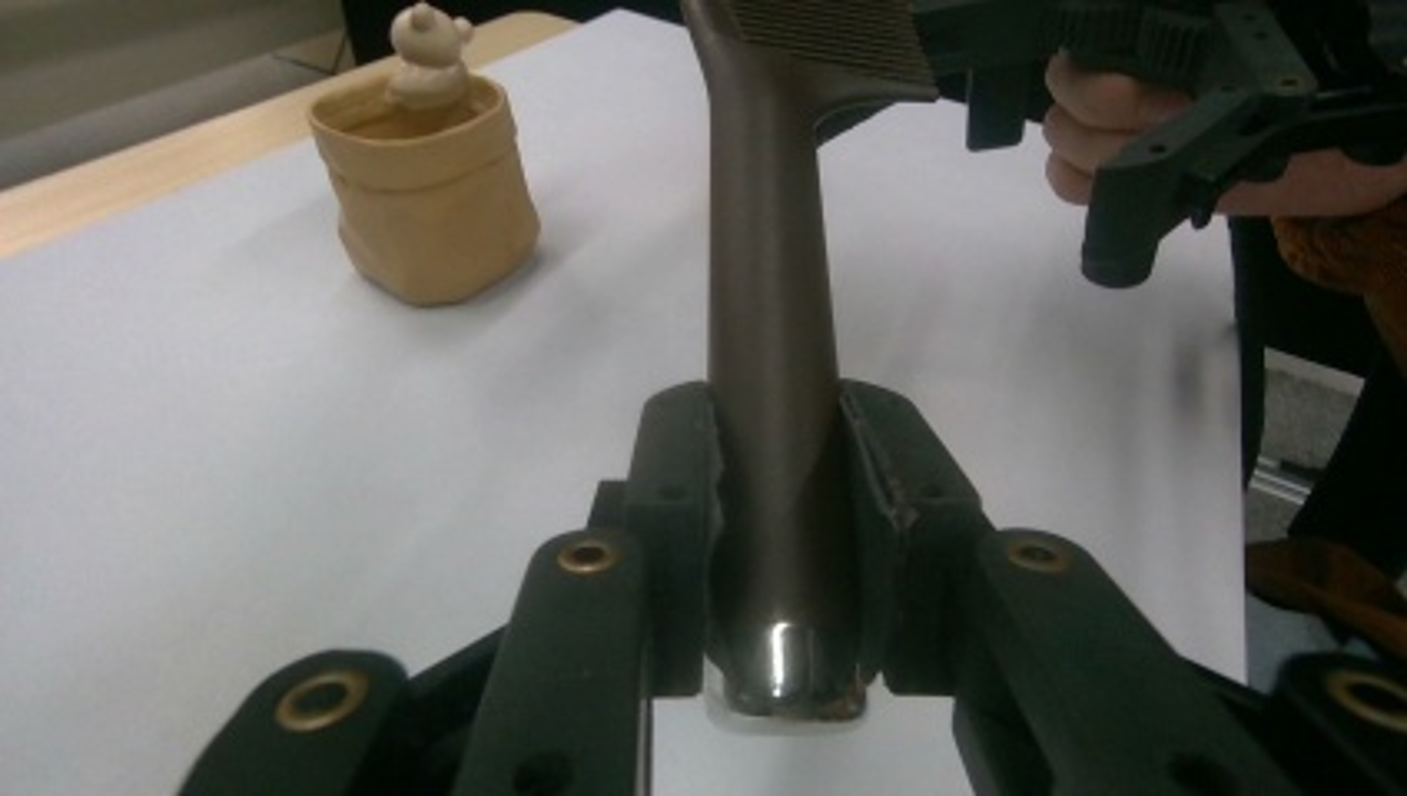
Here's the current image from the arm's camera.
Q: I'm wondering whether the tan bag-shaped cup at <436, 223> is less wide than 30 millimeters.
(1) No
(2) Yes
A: (1)
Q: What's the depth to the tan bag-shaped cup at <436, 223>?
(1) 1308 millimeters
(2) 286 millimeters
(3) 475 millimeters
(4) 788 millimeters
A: (2)
